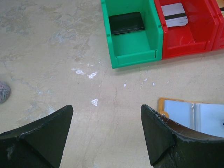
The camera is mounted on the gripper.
Tell me the gap between the fingertips and the green bin at (135,59). Use a full sentence. The green bin at (135,59) lies roughly 20.0 centimeters from the fingertips.
Would a 15 centimeters advance of the TCP along its approach vector fall short of the black card at (126,22)? Write 1 for yes and 0 for no. 1
gripper to the black card at (126,22): go left or go right? Use a full sentence. Horizontally, the black card at (126,22) is offset from the gripper to the right.
Are the gripper fingertips closer than 20 centimeters to the white striped card at (174,14)? Write 1 for yes and 0 for no. 0
How far left/right must the TCP travel to sit in line with the red bin at (188,49)? Use a full sentence. I need to move sideways to line up with the red bin at (188,49), and the move is 18.6 centimeters right.
How far off is the red bin at (188,49) from whoever took this picture? Use a full sentence. The distance between the lens and the red bin at (188,49) is 31.8 centimeters.
